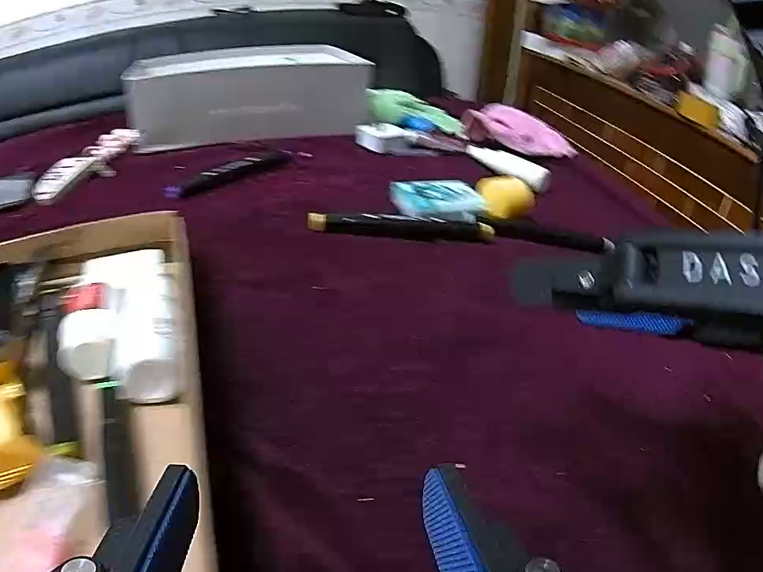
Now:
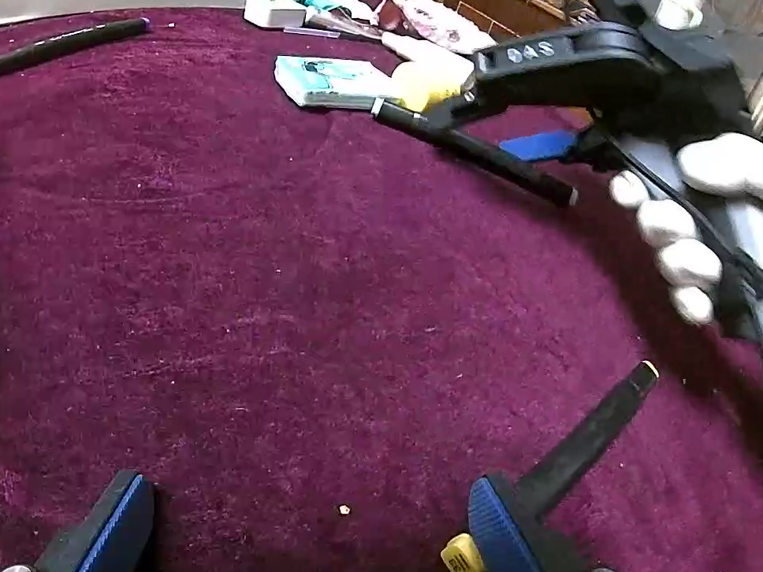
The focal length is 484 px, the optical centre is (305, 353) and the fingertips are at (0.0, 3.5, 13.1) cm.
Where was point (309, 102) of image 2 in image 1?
[421, 218]
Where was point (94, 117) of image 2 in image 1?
[273, 236]
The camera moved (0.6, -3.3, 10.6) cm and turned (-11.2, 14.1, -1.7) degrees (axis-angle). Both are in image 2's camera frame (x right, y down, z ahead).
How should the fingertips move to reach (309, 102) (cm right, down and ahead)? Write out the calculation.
Same point in image 1: (421, 218)
Lens distortion: too large to triangulate
Estimated depth ≈ 26.2 cm
Right of the camera ≈ 0.2 cm
Down from the camera ≈ -15.1 cm
Offset = (right, down, depth) - fingertips = (0.2, -15.1, 26.2) - (0.0, 3.5, 13.1) = (0.2, -18.6, 13.1) cm
Between the fingers? no
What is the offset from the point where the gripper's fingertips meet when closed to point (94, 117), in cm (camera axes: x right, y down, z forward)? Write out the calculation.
Same point in image 1: (273, 236)
Lens distortion: too large to triangulate
Estimated depth ≈ 22.1 cm
Right of the camera ≈ -11.4 cm
Down from the camera ≈ -12.7 cm
Offset = (right, down, depth) - fingertips = (-11.4, -12.7, 22.1) - (0.0, 3.5, 13.1) = (-11.4, -16.2, 9.0) cm
Between the fingers? no
